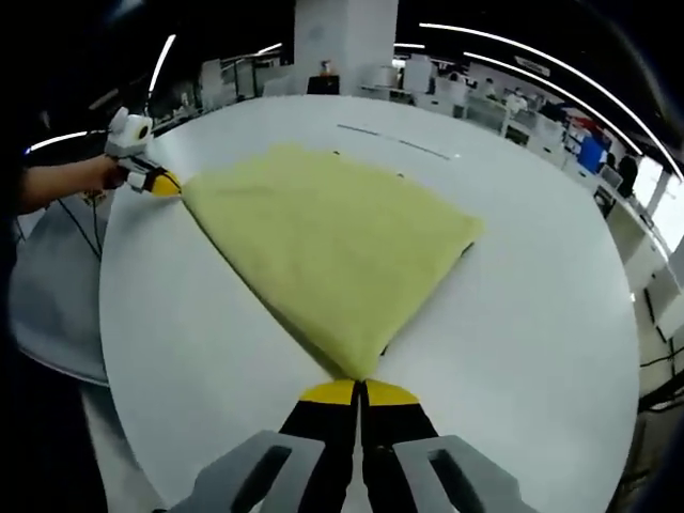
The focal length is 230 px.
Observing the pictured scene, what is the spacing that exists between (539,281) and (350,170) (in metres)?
0.26

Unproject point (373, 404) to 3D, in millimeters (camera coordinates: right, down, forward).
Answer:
(8, 53, 83)

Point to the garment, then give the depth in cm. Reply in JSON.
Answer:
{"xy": [331, 246], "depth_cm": 17.8}

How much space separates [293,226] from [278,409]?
0.15 m

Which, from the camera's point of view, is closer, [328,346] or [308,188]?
[328,346]

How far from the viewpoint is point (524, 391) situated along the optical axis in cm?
10.9

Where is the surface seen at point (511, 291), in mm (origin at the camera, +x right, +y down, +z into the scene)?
(137, 14, 165)

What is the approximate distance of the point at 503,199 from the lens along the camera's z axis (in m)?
0.27

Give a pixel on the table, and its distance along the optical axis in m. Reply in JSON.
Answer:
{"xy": [534, 310], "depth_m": 0.151}

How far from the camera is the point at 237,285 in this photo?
0.526 feet

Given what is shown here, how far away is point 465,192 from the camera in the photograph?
0.27 m

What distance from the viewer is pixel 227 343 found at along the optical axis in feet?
0.43

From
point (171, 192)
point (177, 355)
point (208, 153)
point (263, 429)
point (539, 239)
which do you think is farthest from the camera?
point (208, 153)

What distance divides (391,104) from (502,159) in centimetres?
65.8

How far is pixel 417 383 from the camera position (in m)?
0.12

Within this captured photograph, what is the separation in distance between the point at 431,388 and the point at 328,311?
0.08 metres

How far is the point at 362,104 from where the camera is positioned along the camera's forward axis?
2.437 feet

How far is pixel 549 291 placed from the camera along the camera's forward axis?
16.5 cm
